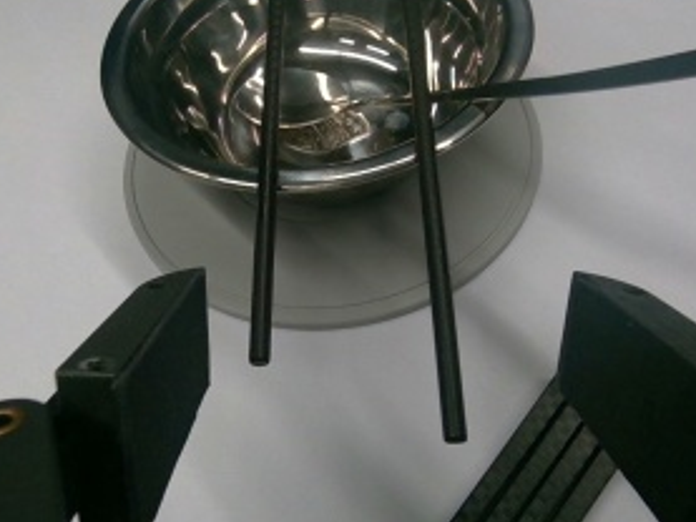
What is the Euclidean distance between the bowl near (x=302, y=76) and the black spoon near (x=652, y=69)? 13.7 cm.
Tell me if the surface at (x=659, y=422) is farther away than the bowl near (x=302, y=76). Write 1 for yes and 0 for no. 0
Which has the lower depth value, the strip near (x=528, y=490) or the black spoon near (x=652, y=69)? The black spoon.
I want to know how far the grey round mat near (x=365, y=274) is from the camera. 18.0 cm.
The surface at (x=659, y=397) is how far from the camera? 7.3 cm.
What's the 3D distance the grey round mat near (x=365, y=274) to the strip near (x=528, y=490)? 7.8 cm.
